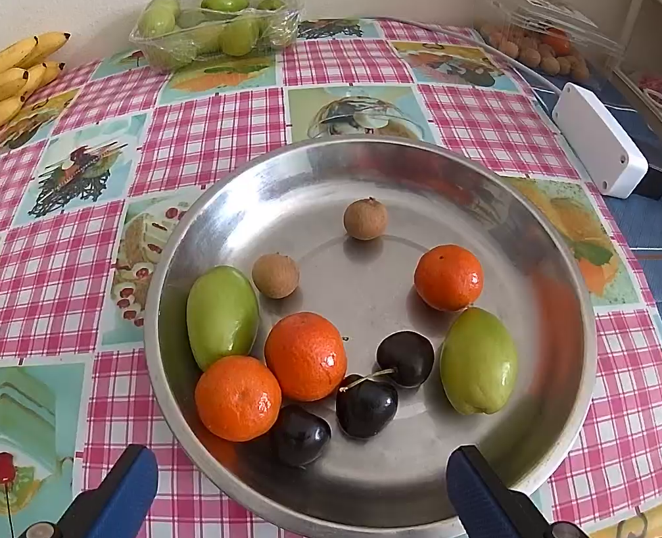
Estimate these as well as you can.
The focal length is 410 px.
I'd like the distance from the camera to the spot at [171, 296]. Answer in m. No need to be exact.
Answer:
0.20 metres
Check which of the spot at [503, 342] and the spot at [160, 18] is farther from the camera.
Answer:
The spot at [160, 18]
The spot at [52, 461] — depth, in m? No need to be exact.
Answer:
0.16 metres
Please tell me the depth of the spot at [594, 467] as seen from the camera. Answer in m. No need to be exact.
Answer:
0.17 metres
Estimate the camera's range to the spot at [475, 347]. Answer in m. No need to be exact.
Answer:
0.17 metres
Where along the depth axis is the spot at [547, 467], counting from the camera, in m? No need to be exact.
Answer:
0.14 metres
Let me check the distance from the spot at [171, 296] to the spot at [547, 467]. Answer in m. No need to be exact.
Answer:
0.20 metres
